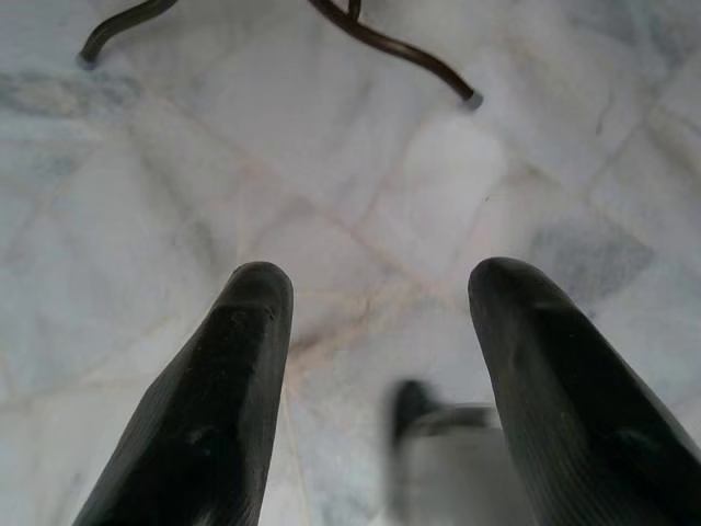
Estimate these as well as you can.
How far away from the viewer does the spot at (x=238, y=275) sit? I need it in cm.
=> 9.2 centimetres
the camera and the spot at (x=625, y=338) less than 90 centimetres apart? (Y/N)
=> Y
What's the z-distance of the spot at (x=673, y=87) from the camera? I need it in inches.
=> 29.1 inches
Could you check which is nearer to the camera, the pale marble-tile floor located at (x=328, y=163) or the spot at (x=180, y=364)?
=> the spot at (x=180, y=364)
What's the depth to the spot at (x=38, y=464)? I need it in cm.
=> 62.0 centimetres
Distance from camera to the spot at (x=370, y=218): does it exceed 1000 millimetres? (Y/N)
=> N
